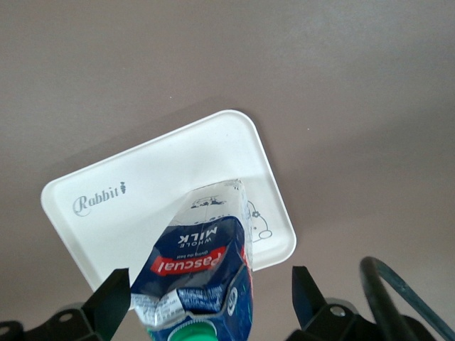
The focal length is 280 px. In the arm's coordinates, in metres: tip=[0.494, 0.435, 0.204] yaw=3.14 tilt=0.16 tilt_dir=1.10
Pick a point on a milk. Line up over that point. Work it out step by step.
Milk: pixel (202, 270)
Where the gripper would land: (224, 208)
Gap right in the image ≈ -0.008 m
Gap up in the image ≈ -0.011 m
Image right, in the arm's axes = (cos(yaw), sin(yaw)) = (cos(3.14), sin(3.14)) = (-1.000, 0.002)
Image up, in the arm's axes = (-sin(yaw), cos(yaw)) = (-0.002, -1.000)
Move = gap right × image right + gap up × image up = -0.008 × (-1.000, 0.002) + (-0.011) × (-0.002, -1.000) = (0.008, 0.011) m
New position = tip + move = (0.494, 0.435) + (0.008, 0.011) = (0.502, 0.446) m
Distance to move = √(0.008² + 0.011²) = 0.014 m
Lined up before moving (within 0.02 m)? 0.014 < 0.02, so yes
